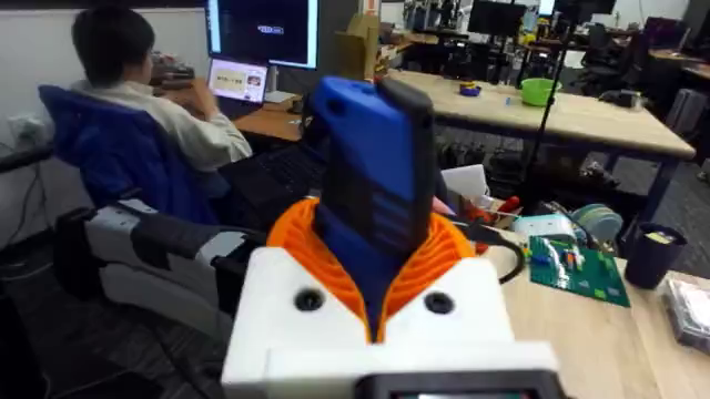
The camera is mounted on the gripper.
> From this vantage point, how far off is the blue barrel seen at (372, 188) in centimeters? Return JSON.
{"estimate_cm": 15.6}
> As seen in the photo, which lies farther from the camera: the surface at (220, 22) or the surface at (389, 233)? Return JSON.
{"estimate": "surface at (220, 22)"}
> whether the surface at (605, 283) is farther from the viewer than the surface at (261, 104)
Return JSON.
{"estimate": false}
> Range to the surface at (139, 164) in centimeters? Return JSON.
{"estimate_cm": 125.6}
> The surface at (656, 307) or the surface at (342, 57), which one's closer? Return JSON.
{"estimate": "surface at (656, 307)"}
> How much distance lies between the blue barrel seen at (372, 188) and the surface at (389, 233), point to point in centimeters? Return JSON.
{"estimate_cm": 1.9}
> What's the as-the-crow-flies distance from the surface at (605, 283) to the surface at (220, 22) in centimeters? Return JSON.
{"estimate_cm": 186.4}
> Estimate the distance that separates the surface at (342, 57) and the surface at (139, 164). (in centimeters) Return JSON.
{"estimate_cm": 143.4}
